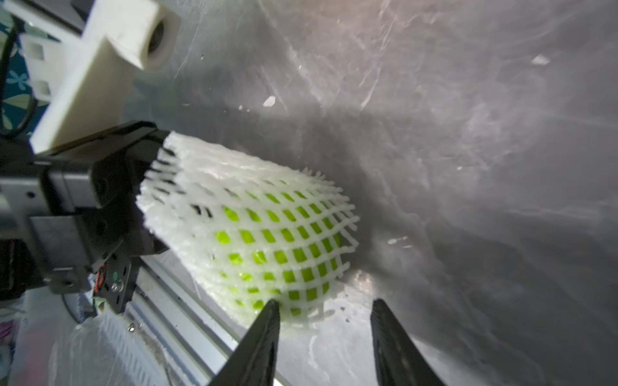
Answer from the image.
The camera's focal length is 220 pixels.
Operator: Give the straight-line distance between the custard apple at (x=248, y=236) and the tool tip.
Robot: The fingertips are 0.044 metres from the custard apple at (x=248, y=236).
